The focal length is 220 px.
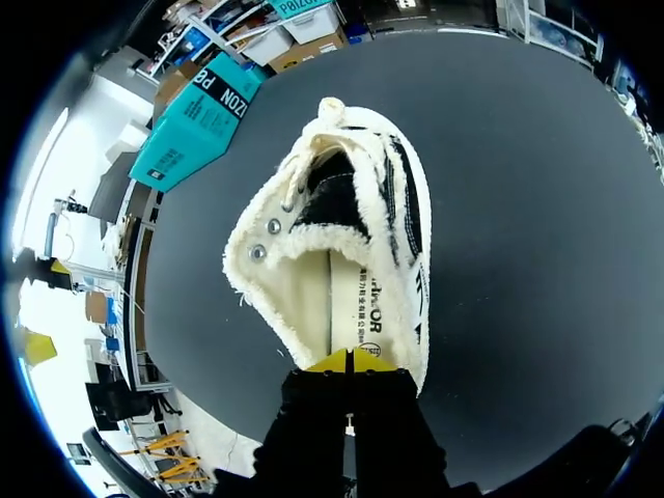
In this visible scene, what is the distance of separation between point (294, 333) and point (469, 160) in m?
0.202

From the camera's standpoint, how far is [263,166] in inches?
10.41

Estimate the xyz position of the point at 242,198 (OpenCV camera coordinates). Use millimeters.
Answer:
(-143, -90, 268)

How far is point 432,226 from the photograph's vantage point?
0.166 m

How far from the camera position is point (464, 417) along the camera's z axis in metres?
0.124

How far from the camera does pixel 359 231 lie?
7.5 cm

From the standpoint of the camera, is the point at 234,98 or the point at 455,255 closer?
the point at 455,255

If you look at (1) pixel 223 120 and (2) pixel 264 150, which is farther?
(1) pixel 223 120

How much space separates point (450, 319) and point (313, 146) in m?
0.150

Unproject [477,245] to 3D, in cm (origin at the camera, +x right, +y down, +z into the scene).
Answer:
(10.3, -1.5, 14.9)

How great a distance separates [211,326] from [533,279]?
0.363 meters

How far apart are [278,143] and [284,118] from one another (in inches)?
2.30

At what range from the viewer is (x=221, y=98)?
0.277 meters

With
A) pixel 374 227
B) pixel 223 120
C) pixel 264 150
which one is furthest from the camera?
pixel 223 120

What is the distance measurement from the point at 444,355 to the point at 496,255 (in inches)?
3.42

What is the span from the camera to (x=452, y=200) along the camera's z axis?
162 millimetres

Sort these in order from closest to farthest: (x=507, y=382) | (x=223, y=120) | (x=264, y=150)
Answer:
(x=507, y=382) → (x=264, y=150) → (x=223, y=120)

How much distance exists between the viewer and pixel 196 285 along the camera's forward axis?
279 millimetres

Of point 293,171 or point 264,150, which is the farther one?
point 264,150

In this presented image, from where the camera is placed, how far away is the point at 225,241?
0.264 meters

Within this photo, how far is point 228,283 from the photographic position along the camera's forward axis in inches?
9.69

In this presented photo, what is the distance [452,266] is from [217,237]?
298 millimetres

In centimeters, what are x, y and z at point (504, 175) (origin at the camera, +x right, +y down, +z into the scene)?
(14.2, -7.9, 14.5)
